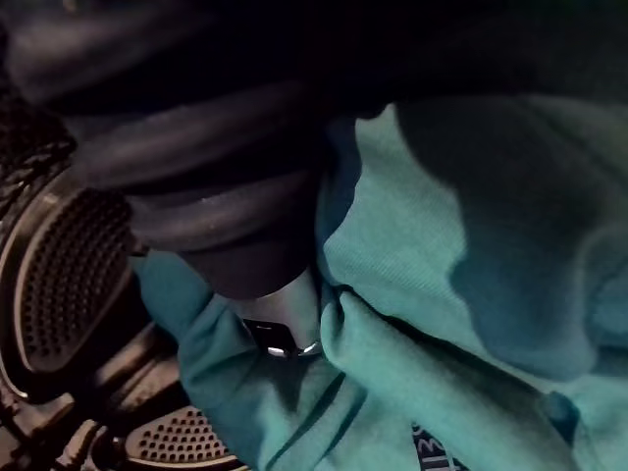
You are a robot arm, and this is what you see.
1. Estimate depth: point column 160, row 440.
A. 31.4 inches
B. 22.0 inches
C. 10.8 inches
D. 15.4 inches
D. 15.4 inches
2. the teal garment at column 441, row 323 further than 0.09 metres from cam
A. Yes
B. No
B. No
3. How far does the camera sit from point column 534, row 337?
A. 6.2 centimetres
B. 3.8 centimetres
A. 6.2 centimetres
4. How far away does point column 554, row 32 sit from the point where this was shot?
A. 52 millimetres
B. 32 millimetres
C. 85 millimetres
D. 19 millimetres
A. 52 millimetres
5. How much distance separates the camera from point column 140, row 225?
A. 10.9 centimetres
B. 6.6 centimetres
B. 6.6 centimetres
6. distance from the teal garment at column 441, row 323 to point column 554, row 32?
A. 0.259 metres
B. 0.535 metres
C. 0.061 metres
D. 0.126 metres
C. 0.061 metres
